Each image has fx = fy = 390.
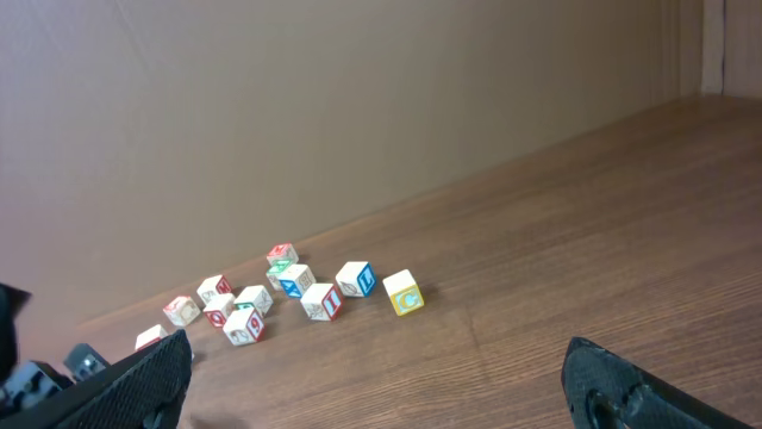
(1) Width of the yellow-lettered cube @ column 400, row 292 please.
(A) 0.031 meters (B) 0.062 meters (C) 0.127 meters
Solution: A
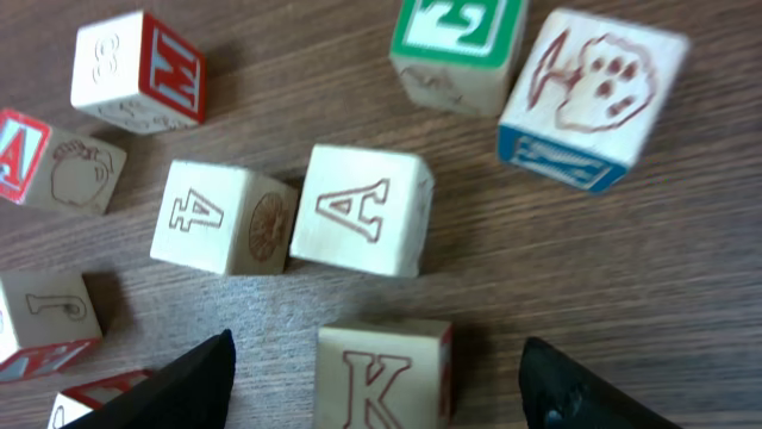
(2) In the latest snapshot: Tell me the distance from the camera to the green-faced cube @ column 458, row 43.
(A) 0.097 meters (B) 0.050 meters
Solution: A
